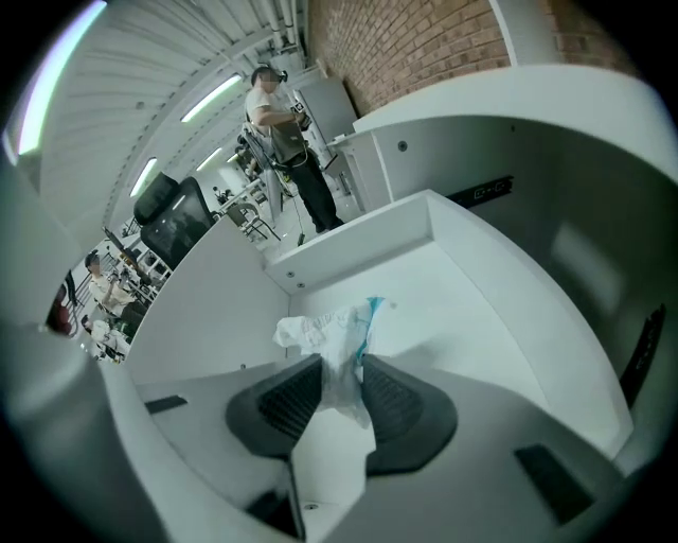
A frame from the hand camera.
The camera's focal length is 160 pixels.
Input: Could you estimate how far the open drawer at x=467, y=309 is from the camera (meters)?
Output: Approx. 0.178 meters.
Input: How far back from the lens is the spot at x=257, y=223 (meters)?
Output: Approx. 2.008 meters.
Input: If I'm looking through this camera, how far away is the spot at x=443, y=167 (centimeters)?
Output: Approx. 21.9 centimeters.
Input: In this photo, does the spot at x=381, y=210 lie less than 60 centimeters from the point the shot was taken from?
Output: Yes.
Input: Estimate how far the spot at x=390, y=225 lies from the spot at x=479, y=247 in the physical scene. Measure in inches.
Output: Approx. 5.6 inches.
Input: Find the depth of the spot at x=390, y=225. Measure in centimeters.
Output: Approx. 25.8 centimeters.
